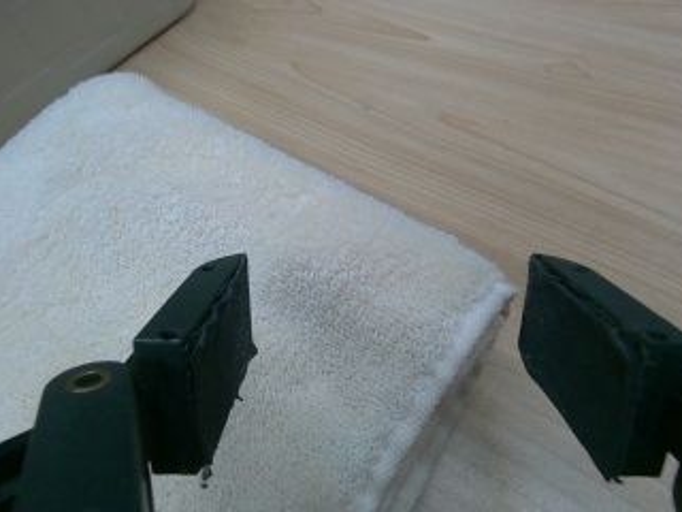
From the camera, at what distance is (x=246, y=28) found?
10.88 inches

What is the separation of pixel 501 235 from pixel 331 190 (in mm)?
76

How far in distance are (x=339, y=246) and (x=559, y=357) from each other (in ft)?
0.190

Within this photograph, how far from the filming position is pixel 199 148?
14.2 centimetres

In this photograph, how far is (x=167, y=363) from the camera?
65mm

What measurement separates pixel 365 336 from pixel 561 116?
154 mm

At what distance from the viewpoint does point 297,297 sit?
0.120m

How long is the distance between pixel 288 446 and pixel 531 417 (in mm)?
75

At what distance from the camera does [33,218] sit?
0.456ft

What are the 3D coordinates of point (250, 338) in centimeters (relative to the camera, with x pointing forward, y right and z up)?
(11.7, -2.3, -2.1)

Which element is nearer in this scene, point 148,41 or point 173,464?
point 173,464

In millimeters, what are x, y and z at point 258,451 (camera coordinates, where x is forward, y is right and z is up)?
(108, -19, -46)

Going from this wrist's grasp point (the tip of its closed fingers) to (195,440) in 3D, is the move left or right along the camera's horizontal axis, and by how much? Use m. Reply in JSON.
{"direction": "left", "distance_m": 0.032}

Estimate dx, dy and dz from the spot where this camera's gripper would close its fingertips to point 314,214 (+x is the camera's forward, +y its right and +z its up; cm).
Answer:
(1.5, -1.7, 1.8)

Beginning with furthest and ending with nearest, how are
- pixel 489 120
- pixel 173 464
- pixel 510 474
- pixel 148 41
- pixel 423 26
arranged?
pixel 148 41, pixel 423 26, pixel 489 120, pixel 510 474, pixel 173 464

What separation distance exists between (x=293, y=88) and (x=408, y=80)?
59mm

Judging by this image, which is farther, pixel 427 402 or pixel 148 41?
pixel 148 41

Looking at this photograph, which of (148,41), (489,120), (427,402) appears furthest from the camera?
(148,41)

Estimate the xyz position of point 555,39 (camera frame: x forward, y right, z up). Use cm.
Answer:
(23.6, 11.0, 11.2)

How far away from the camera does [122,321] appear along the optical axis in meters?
0.125

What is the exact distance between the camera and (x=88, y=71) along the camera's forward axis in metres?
0.256

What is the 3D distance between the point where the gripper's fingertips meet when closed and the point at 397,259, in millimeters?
8

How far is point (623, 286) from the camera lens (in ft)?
0.514

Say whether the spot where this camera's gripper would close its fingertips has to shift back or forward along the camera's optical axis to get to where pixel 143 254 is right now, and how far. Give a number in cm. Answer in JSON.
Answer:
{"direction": "forward", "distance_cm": 1.9}

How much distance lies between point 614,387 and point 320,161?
160 millimetres

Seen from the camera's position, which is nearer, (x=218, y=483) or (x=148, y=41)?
(x=218, y=483)

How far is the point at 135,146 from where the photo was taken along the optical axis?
14.3cm
